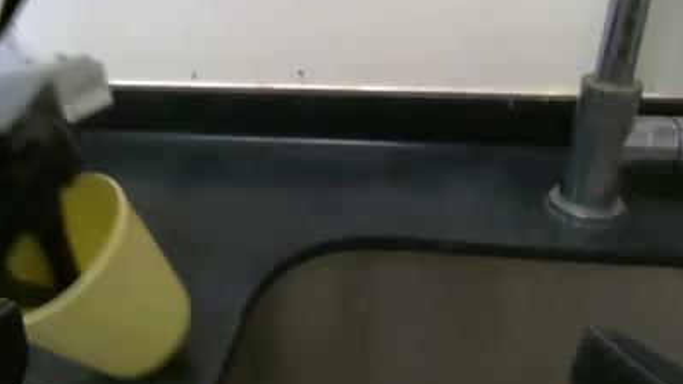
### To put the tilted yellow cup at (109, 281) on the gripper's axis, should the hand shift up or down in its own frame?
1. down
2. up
1

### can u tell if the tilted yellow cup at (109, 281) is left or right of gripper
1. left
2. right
1

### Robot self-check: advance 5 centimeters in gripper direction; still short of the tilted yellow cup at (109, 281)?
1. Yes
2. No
1

